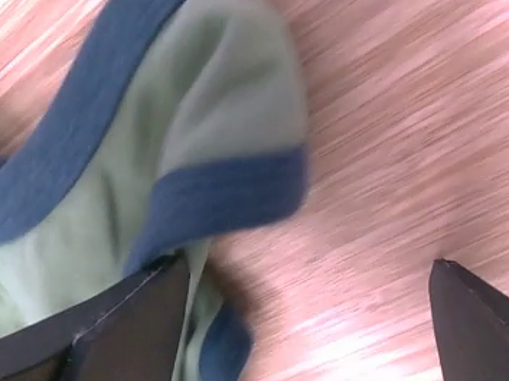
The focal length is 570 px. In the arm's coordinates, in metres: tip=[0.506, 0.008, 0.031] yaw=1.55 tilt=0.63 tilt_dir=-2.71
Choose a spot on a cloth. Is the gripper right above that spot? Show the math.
Cloth: at (166, 145)
Spot straight below the gripper: (320, 250)
Offset right in the image ≈ -0.035 m
Offset up in the image ≈ 0.032 m
Image right, in the arm's axes = (cos(yaw), sin(yaw)) = (cos(1.55), sin(1.55)) = (0.021, 1.000)
Image up, in the arm's axes = (-sin(yaw), cos(yaw)) = (-1.000, 0.021)
Move = offset right * image right + offset up * image up = -0.035 * (0.021, 1.000) + 0.032 * (-1.000, 0.021) = (-0.033, -0.034) m
New position = tip + move = (0.506, 0.008) + (-0.033, -0.034) = (0.473, -0.026) m
Length of the move = sqrt((-0.033)^2 + (-0.034)^2) = 0.047 m
Lined up (within 0.02 m)? 0.047 >= 0.02, so no
